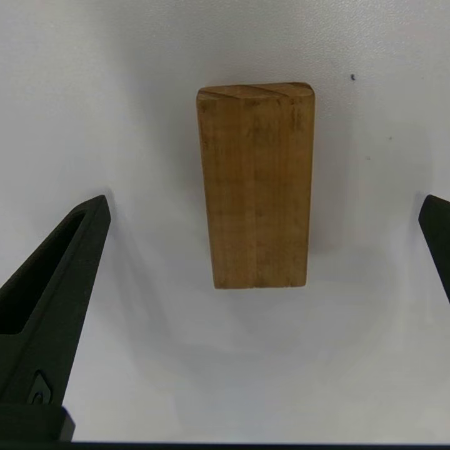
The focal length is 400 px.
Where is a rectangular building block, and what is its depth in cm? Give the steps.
Pixel: (255, 185)
Edges: (204, 188), (311, 183)
Size in pixels = √((311 − 204)² + (188 − 183)²) = 107 px
Physical size ≈ 3.9 cm
Distance = focal length × physical size ÷ size in pixels = 400 × 3.9 ÷ 107 = 14.6 cm
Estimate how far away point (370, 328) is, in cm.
22.3
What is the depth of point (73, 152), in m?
0.174
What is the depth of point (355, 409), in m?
0.256
